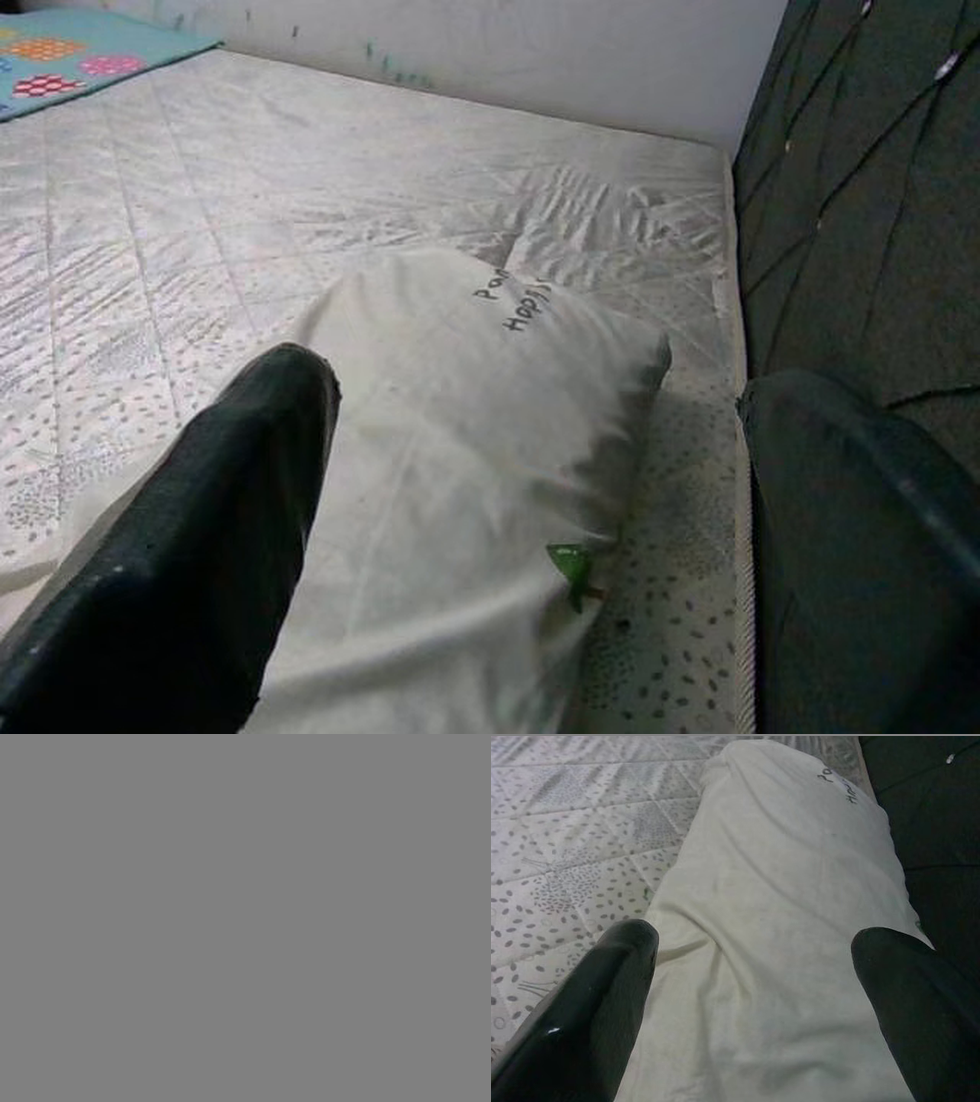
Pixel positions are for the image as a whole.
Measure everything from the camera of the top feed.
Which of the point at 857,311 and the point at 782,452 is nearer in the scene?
the point at 782,452

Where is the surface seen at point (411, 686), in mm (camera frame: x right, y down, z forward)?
(-38, 149, 281)

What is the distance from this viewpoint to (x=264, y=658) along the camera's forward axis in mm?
75

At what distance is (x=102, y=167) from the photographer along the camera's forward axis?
93.6 cm

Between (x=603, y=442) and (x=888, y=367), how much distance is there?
18.9 centimetres

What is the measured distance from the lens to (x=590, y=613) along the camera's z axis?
353 mm

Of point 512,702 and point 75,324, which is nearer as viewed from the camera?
point 512,702

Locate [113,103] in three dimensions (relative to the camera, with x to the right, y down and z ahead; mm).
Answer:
(-693, -463, 1115)

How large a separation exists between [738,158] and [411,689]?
1120mm

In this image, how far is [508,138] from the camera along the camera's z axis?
46.14 inches

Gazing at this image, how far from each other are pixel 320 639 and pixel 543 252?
677 mm

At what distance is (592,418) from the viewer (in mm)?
450

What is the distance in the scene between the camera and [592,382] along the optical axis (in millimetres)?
479

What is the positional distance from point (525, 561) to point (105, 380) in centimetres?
49.9

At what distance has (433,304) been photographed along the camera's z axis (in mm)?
517

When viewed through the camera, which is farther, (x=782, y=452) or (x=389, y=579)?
(x=389, y=579)

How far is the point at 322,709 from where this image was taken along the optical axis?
0.268 metres
